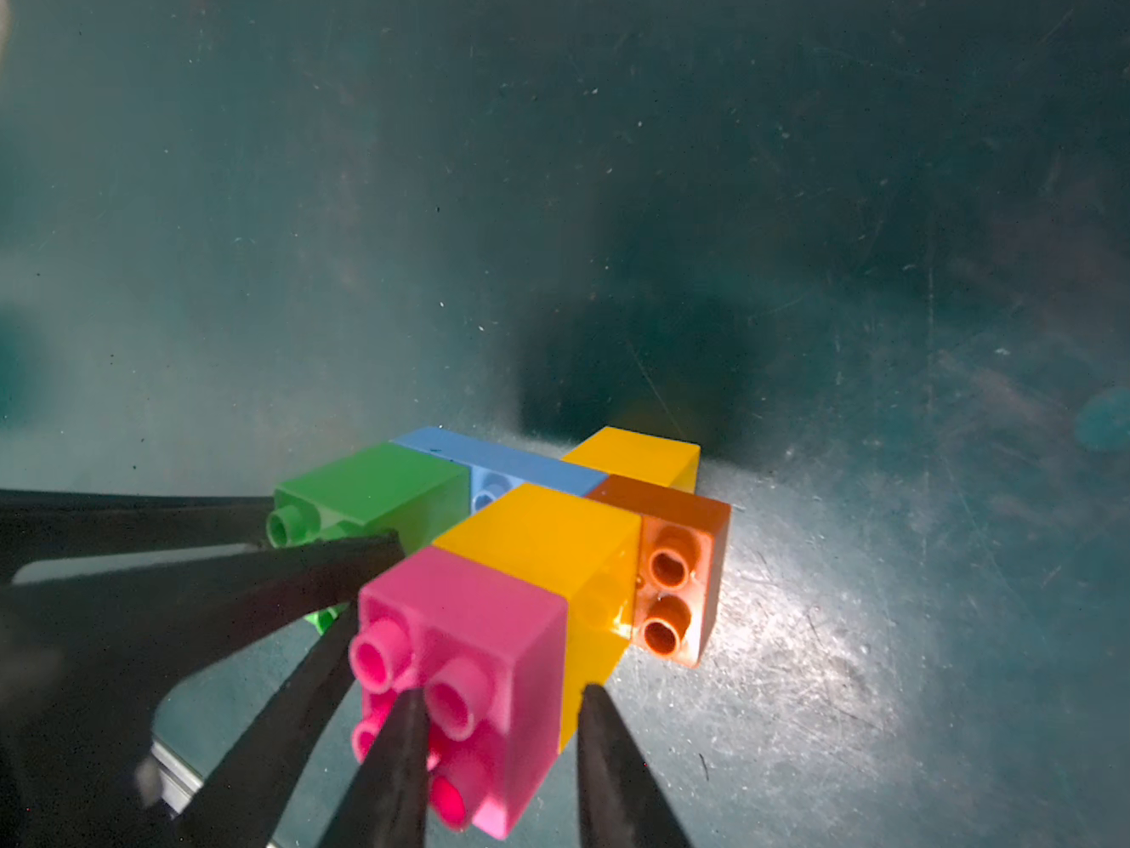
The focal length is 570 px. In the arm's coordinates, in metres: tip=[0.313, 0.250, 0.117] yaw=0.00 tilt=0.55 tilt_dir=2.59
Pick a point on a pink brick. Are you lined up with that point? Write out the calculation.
Pink brick: pixel (462, 628)
Spot straight below the gripper: (488, 727)
Gap right in the image ≈ -0.001 m
Gap up in the image ≈ 0.020 m
Image right, in the arm's axes = (cos(yaw), sin(yaw)) = (cos(0.00), sin(0.00)) = (1.000, 0.000)
Image up, in the arm's axes = (-sin(yaw), cos(yaw)) = (0.000, 1.000)
Move = gap right · image right + gap up · image up = -0.001 · (1.000, 0.000) + 0.020 · (0.000, 1.000) = (-0.001, 0.020) m
New position = tip + move = (0.313, 0.250) + (-0.001, 0.020) = (0.312, 0.270) m
Distance to move = √((-0.001)² + 0.020²) = 0.02002 m
Lined up (within 0.02 m)? 0.02002 ≥ 0.02, so no
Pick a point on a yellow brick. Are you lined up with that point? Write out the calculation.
Yellow brick: pixel (558, 540)
Spot straight below the gripper: (488, 727)
Gap right in the image ≈ 0.003 m
Gap up in the image ≈ 0.022 m
Image right, in the arm's axes = (cos(yaw), sin(yaw)) = (cos(0.00), sin(0.00)) = (1.000, 0.000)
Image up, in the arm's axes = (-sin(yaw), cos(yaw)) = (0.000, 1.000)
Move = gap right · image right + gap up · image up = 0.003 · (1.000, 0.000) + 0.022 · (0.000, 1.000) = (0.003, 0.022) m
New position = tip + move = (0.313, 0.250) + (0.003, 0.022) = (0.316, 0.272) m
Distance to move = √(0.003² + 0.022²) = 0.022 m
Lined up (within 0.02 m)? 0.022 ≥ 0.02, so no
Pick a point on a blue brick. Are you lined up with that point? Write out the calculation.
Blue brick: pixel (502, 465)
Spot straight below the gripper: (488, 727)
Gap right in the image ≈ -0.025 m (as if seen from straight overhead; perspective puts the point's pixel right of the landing spot)
Gap up in the image ≈ 0.024 m
Image right, in the arm's axes = (cos(yaw), sin(yaw)) = (cos(0.00), sin(0.00)) = (1.000, 0.000)
Image up, in the arm's axes = (-sin(yaw), cos(yaw)) = (0.000, 1.000)
Move = gap right · image right + gap up · image up = -0.025 · (1.000, 0.000) + 0.024 · (0.000, 1.000) = (-0.025, 0.024) m
New position = tip + move = (0.313, 0.250) + (-0.025, 0.024) = (0.288, 0.274) m
Distance to move = √((-0.025)² + 0.024²) = 0.035 m
Lined up (within 0.02 m)? 0.035 ≥ 0.02, so no
